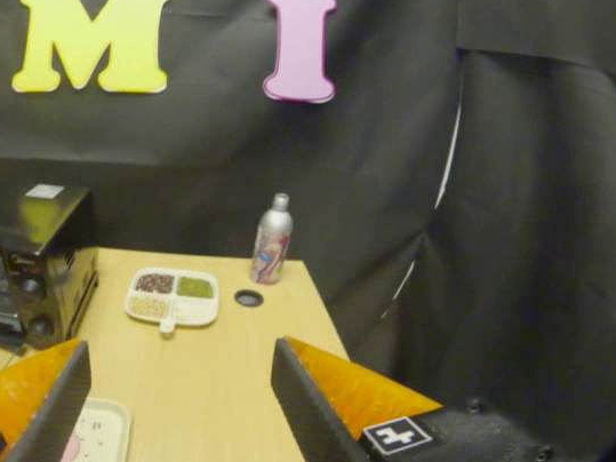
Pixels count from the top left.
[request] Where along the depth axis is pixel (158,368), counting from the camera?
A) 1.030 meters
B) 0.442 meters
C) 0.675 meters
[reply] B)
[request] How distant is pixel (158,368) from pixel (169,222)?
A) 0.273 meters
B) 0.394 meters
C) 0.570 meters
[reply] B)
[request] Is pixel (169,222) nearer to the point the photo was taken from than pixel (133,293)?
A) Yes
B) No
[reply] B)
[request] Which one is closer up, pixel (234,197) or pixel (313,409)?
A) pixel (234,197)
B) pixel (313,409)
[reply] B)
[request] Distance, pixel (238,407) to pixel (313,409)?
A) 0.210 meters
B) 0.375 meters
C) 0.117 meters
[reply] B)
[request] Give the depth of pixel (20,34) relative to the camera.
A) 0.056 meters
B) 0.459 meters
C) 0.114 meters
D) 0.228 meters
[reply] B)
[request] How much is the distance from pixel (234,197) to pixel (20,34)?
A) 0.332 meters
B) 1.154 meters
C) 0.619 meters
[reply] C)
